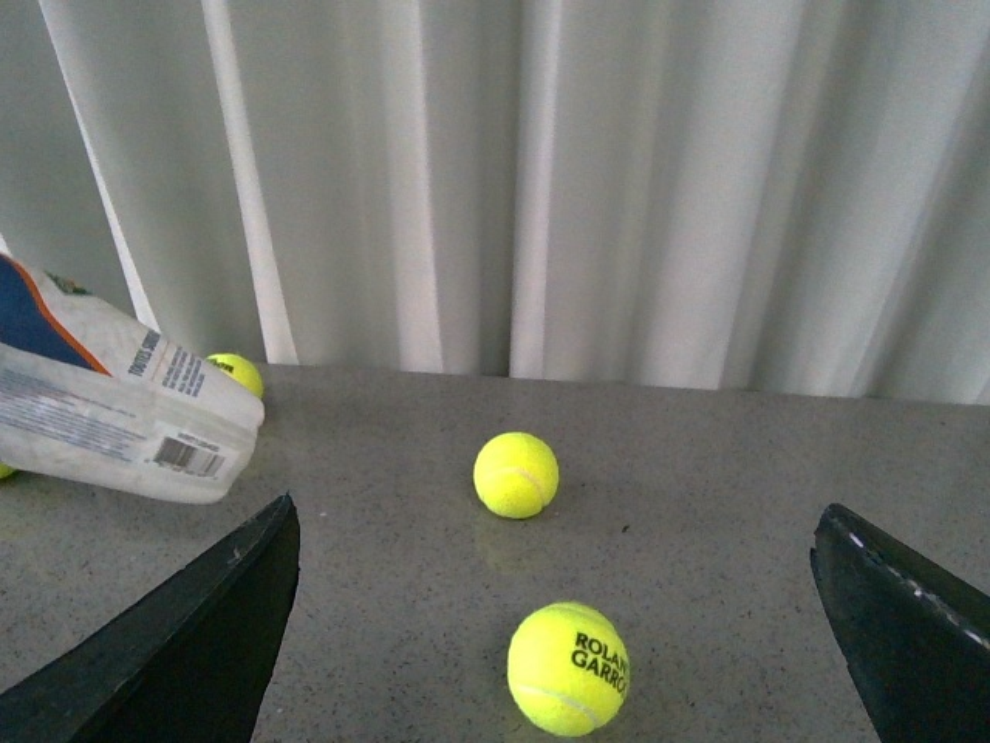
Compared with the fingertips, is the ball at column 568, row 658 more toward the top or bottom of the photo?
The ball at column 568, row 658 is closer to the bottom edge than the fingertips.

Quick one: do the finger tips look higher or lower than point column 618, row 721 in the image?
The finger tips are higher in the image.

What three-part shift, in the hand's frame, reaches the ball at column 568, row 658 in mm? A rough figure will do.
Reaching the ball at column 568, row 658 means the fingers travel 29 mm to the right, 215 mm down and 127 mm forward.

